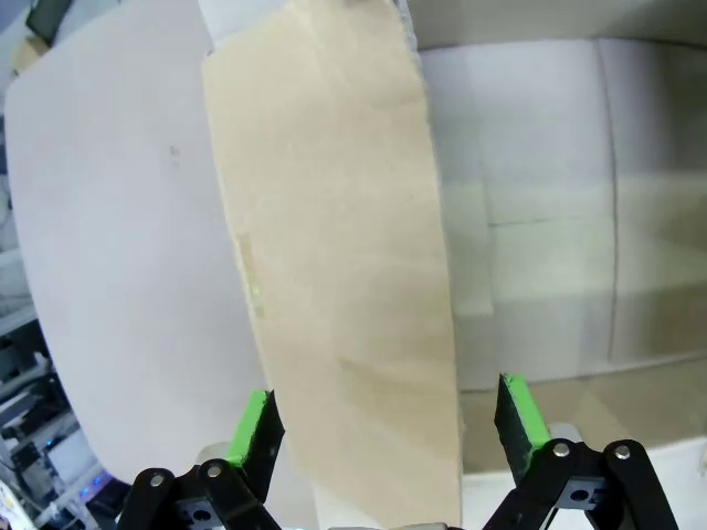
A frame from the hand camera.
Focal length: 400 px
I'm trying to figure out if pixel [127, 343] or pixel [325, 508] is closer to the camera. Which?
pixel [325, 508]
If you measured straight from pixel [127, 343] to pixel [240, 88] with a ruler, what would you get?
about 33.7 cm
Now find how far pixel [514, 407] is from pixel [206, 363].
about 31.4 cm
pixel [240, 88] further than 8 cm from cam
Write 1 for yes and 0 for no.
1
